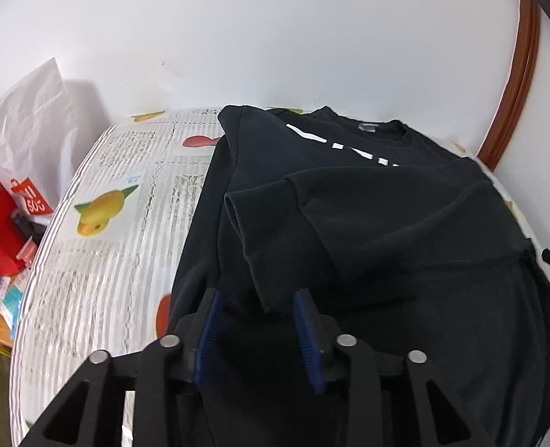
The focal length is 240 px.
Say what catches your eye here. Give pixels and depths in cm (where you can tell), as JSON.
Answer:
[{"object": "fruit-printed cloth", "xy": [111, 212], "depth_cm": 20.4}, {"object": "white bag", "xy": [32, 125]}, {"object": "black sweatshirt", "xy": [399, 227], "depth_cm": 21.1}]

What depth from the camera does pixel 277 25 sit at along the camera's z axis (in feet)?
0.94

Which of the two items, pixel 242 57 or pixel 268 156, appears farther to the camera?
pixel 242 57

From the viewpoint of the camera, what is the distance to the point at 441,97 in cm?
39.5

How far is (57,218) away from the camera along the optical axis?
18.9 centimetres

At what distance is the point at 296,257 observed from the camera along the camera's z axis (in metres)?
0.17

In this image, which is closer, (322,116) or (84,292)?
(84,292)

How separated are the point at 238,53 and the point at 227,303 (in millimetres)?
367

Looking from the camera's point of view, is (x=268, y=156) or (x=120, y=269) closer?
(x=120, y=269)

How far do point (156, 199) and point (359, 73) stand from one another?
39.0 cm

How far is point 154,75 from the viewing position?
0.31 m

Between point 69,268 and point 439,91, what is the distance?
68.4 centimetres

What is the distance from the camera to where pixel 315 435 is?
106 mm

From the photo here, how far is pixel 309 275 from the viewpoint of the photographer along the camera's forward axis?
16.7 centimetres

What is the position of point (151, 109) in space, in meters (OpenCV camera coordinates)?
(-0.214, -0.206, 0.355)

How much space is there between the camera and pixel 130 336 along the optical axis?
135 mm

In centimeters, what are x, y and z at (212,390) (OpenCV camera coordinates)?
(-3.6, 10.1, 11.8)

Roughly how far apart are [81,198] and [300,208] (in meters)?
0.24
